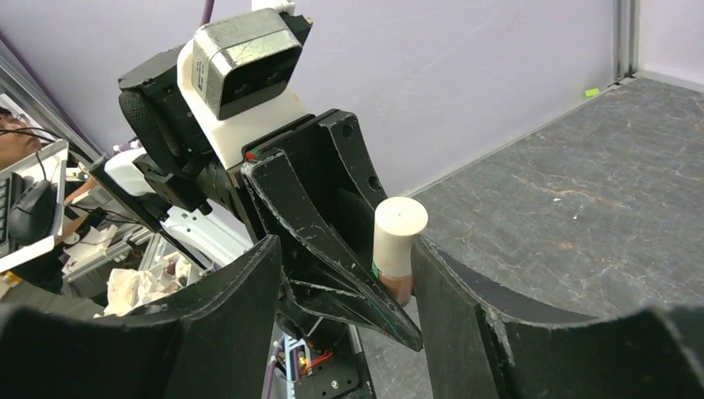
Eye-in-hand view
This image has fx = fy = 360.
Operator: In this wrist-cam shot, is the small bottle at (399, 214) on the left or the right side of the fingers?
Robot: right
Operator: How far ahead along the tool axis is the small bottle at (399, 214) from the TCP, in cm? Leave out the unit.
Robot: 1.4
